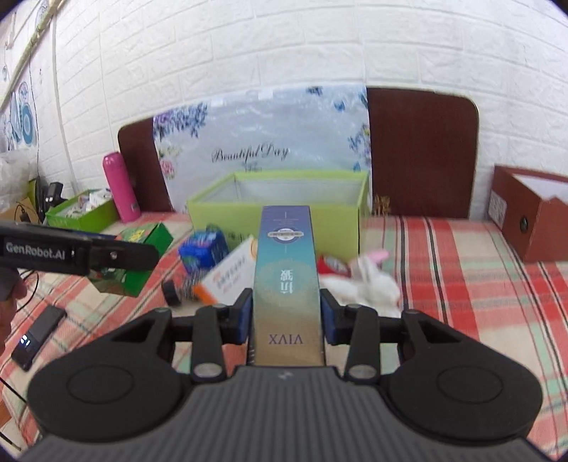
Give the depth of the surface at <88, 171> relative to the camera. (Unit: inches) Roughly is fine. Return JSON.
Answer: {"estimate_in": 29}
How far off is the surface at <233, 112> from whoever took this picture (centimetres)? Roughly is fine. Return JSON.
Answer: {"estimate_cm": 48}
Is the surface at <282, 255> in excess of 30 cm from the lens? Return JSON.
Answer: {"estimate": false}
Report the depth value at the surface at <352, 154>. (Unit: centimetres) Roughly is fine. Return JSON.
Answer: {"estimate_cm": 46}
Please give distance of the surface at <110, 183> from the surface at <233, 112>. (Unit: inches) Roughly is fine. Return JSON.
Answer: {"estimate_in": 15}
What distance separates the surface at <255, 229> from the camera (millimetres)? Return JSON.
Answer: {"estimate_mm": 387}
